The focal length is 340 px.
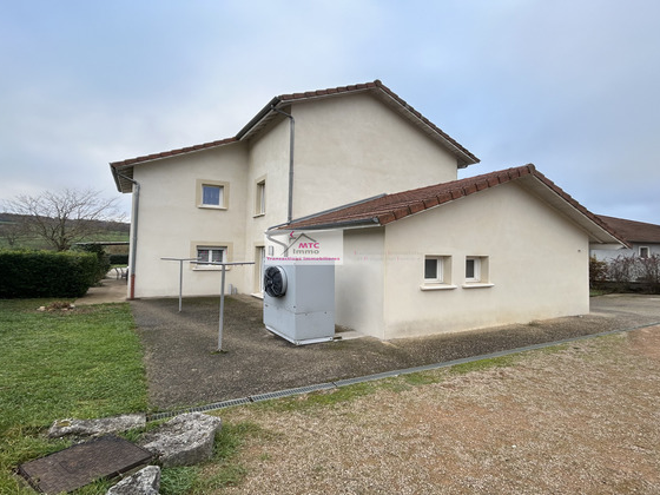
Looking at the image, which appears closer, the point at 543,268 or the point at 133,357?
the point at 133,357

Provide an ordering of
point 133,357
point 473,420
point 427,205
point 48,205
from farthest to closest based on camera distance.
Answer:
point 48,205 > point 427,205 > point 133,357 > point 473,420

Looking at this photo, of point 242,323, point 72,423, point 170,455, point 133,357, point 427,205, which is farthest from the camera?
point 242,323

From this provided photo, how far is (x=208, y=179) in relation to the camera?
43.4 feet

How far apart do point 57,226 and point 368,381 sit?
82.3ft

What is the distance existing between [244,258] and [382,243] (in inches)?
336

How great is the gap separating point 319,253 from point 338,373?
4.48m

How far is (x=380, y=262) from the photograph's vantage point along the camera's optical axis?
6729 millimetres

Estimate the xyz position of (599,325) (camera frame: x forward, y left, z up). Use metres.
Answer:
(8.63, -6.57, -1.91)

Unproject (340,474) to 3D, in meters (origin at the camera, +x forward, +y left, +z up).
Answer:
(2.54, -0.07, -1.70)

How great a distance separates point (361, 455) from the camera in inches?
110

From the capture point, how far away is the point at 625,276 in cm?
1810

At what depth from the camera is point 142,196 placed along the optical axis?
39.4 ft

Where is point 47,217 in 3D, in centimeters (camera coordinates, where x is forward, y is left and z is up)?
(2106, 1856, 199)

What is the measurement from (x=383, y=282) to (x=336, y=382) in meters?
2.62

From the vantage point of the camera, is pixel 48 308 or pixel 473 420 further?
pixel 48 308

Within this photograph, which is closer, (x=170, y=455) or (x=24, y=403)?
(x=170, y=455)

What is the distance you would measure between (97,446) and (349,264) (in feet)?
18.7

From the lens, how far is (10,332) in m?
6.53

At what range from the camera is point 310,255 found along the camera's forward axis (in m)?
9.44

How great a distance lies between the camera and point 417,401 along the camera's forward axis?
12.9 ft

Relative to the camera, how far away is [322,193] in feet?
36.7

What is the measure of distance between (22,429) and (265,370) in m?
2.65
